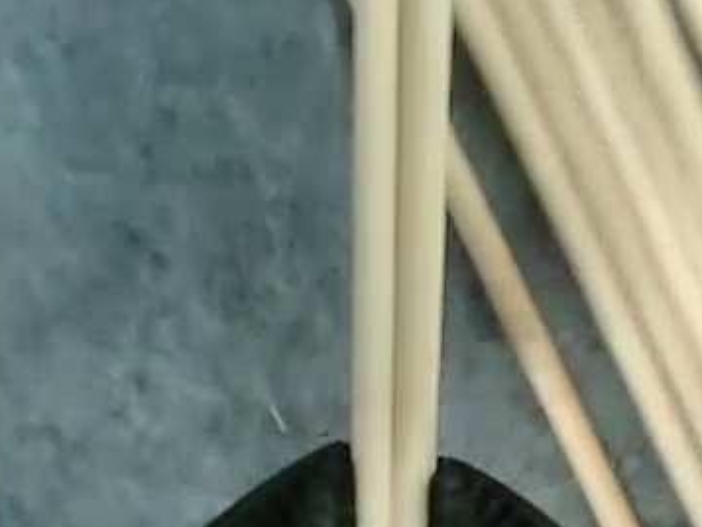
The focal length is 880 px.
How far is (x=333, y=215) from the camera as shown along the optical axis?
13.8 cm

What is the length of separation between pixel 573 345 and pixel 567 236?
18mm

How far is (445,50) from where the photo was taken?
120 millimetres

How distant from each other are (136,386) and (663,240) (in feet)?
0.28

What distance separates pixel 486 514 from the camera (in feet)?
0.37

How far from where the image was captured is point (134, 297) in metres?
0.14

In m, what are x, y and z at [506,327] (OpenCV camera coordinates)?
(0.024, 0.010, 0.138)

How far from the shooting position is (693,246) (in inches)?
5.25

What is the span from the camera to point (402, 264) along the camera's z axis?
0.12 m

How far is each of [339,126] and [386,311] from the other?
0.103ft

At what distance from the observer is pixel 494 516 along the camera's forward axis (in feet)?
0.36

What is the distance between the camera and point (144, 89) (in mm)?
138

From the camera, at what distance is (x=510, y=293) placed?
136mm

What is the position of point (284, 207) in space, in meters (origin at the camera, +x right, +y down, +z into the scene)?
(-0.010, -0.009, 0.139)

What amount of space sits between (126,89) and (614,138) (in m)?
0.07

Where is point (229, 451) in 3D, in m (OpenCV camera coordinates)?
(-0.019, 0.030, 0.143)

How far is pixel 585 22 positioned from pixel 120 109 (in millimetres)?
70
